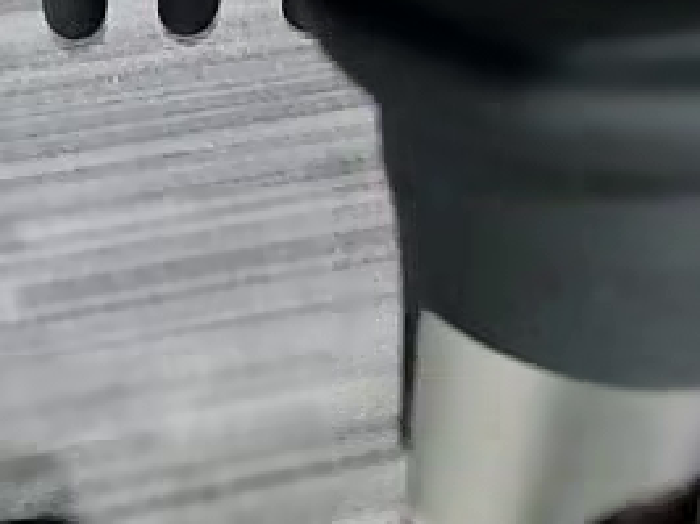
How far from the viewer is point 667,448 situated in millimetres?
99

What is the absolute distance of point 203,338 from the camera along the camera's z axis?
0.591m

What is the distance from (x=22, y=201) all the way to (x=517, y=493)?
1.712 ft

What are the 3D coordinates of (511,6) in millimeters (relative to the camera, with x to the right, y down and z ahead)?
(13, -22, 72)

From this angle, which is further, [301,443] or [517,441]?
[301,443]

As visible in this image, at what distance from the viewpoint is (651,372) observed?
0.094 m

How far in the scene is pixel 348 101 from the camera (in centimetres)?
63.7

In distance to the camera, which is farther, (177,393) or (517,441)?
(177,393)

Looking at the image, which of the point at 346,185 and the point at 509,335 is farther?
the point at 346,185

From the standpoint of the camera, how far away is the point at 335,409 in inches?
24.27

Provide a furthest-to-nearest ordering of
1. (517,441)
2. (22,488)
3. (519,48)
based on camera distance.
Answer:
(22,488), (517,441), (519,48)

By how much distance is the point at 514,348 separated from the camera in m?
0.097

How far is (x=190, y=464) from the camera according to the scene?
22.95 inches

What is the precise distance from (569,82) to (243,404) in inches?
21.40

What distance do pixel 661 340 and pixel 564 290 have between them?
0.010 m

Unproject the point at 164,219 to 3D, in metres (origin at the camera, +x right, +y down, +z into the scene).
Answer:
(-0.136, -0.030, 0.589)

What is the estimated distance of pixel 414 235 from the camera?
0.319 ft

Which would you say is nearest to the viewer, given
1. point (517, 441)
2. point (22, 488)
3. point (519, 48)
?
point (519, 48)

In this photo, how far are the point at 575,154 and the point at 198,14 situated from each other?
12.2 centimetres

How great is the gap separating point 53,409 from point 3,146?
19.3 centimetres

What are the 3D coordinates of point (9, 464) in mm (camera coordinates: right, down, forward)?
(-234, 141, 546)

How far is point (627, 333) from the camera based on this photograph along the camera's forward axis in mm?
92
